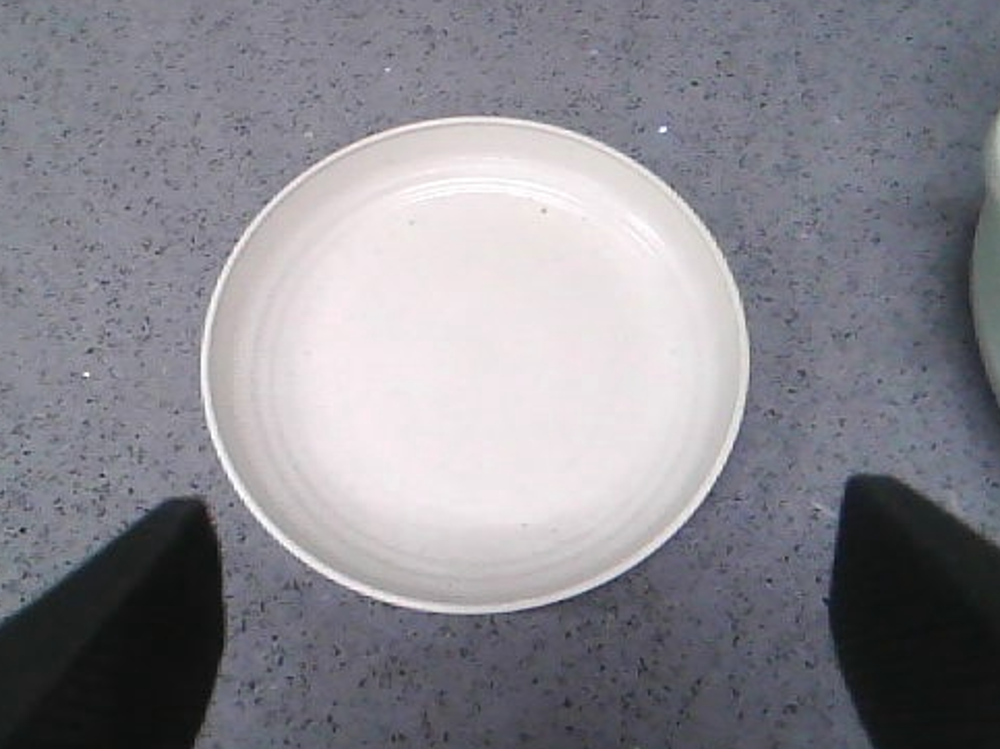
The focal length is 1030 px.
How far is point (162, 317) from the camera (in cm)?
40.1
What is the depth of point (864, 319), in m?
0.407
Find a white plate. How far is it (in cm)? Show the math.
Position in the image: (477, 330)
Edges: (203, 365), (748, 365)
Size in the image = 748 − 203 = 545 px
Real size ≈ 19.1 cm
Distance from the camera = focal length × real size / size in the image = 1030 × 19.1 / 545 = 36.1 cm
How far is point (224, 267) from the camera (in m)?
0.379
